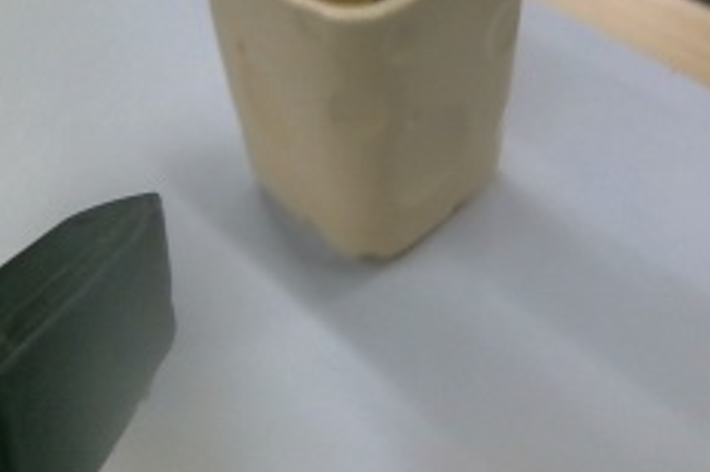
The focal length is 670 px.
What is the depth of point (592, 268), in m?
0.244
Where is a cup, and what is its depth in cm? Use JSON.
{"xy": [368, 78], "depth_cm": 17.8}
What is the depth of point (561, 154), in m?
0.284
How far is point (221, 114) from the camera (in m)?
0.300
